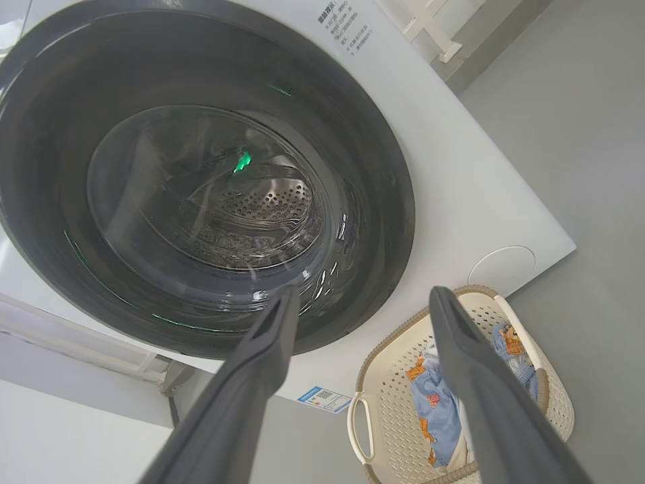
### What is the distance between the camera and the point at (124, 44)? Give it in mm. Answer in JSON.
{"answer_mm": 297}

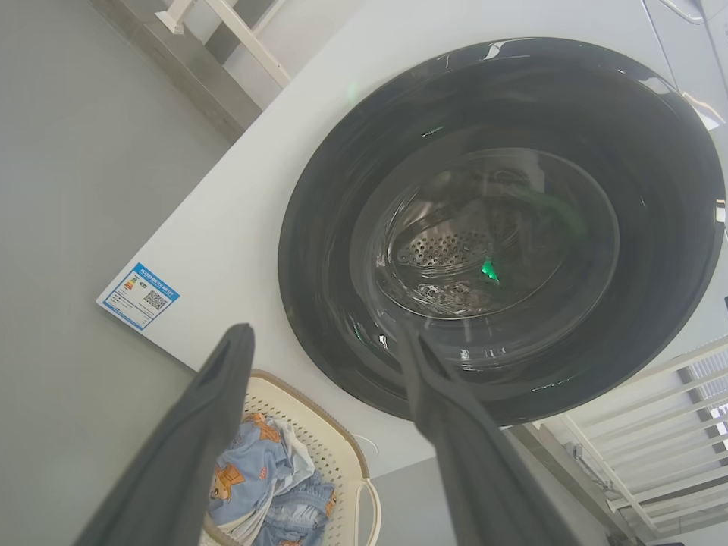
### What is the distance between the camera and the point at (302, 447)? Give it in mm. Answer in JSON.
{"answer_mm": 572}

